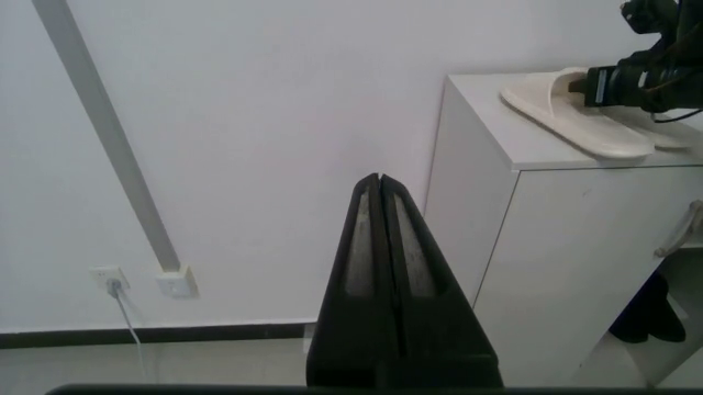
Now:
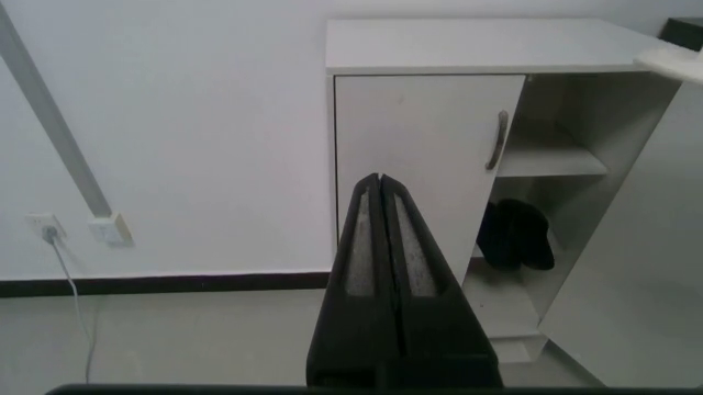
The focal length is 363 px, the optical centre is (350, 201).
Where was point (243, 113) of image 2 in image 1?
[336, 167]
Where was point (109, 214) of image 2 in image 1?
[178, 268]
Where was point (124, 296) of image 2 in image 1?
[185, 343]
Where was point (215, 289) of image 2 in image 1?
[281, 334]
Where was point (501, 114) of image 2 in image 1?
[695, 203]
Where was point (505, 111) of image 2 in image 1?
[700, 200]
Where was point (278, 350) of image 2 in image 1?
out of view
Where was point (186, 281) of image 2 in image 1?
[251, 328]
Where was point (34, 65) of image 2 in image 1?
[117, 125]
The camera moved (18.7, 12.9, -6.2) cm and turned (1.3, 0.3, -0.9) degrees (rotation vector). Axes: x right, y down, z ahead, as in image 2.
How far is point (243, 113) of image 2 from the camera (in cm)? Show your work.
In image 1: (336, 167)
Lens distortion: small
Corrected for the turn = (336, 167) rotated by (-1.3, -0.3, 0.9) degrees = (335, 175)
Parallax in x = 335 - 243 = 92 px
Pixels from centre = 335 - 350 = -15 px
Depth = (focal length · move right - pixels from centre · move ahead) / parallax = (363 · 18.7 - (-15) · (-6.2)) / 92 = (6788.1 - 93) / 92 = 6695.1 / 92 = 72.8 cm
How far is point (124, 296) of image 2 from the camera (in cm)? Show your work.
In image 1: (185, 343)
Lens distortion: small
Corrected for the turn = (185, 343) rotated by (-1.3, -0.3, 0.9) degrees = (179, 350)
Parallax in x = 179 - 124 = 55 px
Pixels from centre = 179 - 350 = -171 px
Depth = (focal length · move right - pixels from centre · move ahead) / parallax = (363 · 18.7 - (-171) · (-6.2)) / 55 = (6788.1 - 1060.2) / 55 = 5727.9 / 55 = 104.1 cm
